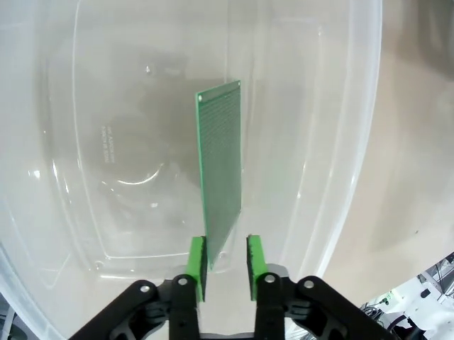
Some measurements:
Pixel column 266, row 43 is zero centimetres above the tabletop.
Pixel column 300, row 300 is fourteen centimetres above the tabletop.
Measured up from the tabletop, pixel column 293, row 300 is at fourteen centimetres.
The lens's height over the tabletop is nineteen centimetres.
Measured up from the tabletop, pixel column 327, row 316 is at fifteen centimetres.
